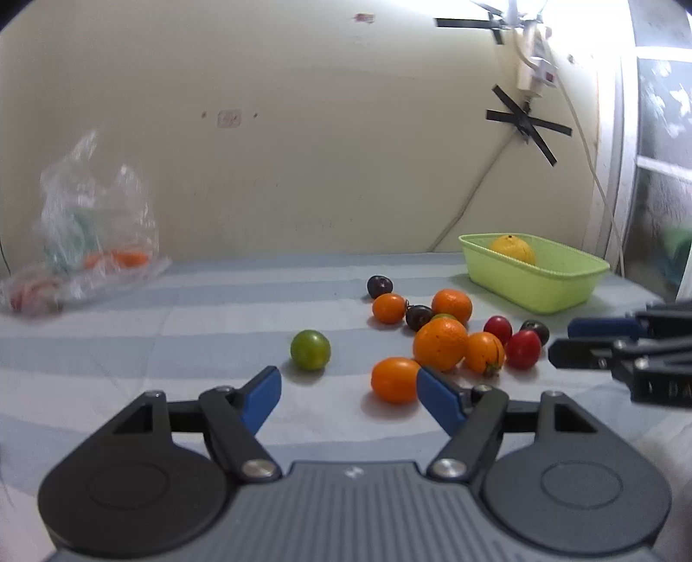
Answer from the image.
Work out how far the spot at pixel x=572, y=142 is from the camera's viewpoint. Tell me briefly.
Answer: That's 0.503 m.
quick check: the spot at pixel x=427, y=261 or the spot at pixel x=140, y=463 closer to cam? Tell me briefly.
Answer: The closer one is the spot at pixel x=140, y=463.
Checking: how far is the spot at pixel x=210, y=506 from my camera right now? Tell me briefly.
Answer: It's about 0.043 m away.
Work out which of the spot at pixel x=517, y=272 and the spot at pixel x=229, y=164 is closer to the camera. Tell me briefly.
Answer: The spot at pixel x=517, y=272 is nearer.
